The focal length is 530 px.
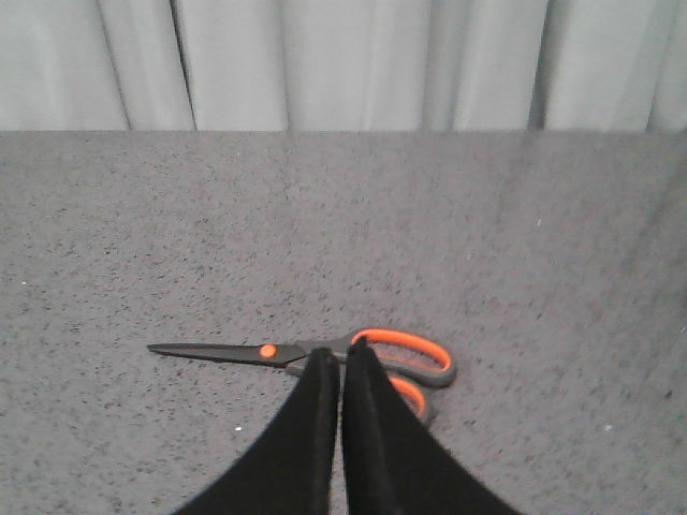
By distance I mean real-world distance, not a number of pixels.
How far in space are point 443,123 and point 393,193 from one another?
0.177 m

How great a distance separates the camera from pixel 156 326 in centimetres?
36.5

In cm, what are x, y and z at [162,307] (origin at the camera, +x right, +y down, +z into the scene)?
(-13.0, 5.1, 37.9)

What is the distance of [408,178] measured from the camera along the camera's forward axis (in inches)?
21.14

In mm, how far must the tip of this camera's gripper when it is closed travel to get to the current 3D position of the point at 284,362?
229

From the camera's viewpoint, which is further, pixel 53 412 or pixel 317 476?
pixel 53 412

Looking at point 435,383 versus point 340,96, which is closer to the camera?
point 435,383

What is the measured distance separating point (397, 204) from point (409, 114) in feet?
0.537

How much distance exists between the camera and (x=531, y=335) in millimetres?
374

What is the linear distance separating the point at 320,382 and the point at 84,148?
1.777ft

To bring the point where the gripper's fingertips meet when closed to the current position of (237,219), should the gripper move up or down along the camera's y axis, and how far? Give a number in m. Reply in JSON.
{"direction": "up", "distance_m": 0.048}

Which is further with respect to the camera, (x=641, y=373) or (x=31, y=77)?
(x=31, y=77)

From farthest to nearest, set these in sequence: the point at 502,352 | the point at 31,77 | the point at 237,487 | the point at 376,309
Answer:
the point at 31,77 → the point at 376,309 → the point at 502,352 → the point at 237,487

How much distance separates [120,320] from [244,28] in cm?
31.7

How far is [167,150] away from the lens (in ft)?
1.832

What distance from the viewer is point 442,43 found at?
594 mm

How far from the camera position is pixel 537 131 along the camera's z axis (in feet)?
2.096

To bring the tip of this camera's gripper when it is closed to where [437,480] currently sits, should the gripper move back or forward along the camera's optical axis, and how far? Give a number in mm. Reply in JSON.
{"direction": "back", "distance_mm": 48}

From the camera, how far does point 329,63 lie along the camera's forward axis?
23.10 inches

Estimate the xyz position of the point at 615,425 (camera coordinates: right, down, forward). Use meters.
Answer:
(0.162, 0.113, 0.319)

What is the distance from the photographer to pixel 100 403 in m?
0.316

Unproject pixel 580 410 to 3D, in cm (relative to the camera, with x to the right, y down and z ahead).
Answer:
(14.5, 10.7, 32.7)

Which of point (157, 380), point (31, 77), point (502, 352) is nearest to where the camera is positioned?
point (157, 380)

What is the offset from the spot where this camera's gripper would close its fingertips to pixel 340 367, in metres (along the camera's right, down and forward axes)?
(-0.001, 0.041, 0.184)

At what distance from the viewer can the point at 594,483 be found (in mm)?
290

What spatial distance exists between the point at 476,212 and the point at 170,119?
1.132 ft

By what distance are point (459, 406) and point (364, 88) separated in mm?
382
